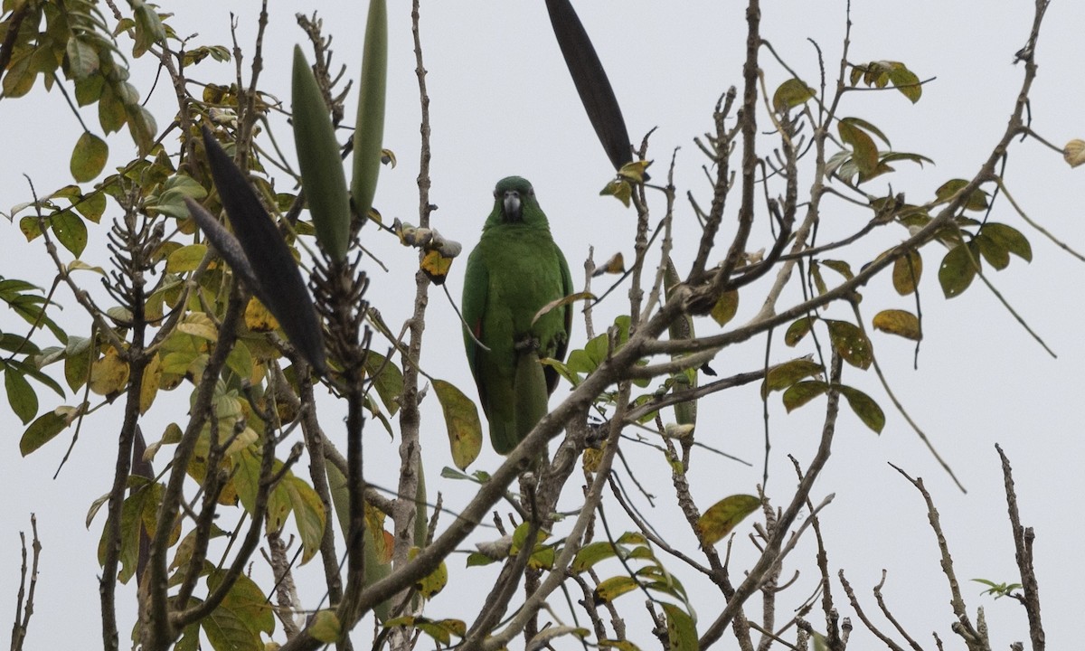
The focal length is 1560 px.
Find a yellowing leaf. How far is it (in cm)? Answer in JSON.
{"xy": [459, 423], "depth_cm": 177.0}
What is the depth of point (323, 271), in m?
1.198
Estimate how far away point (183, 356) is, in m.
1.556
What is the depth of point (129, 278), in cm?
156.0
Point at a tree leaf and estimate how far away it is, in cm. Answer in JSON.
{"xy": [306, 514], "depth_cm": 157.3}
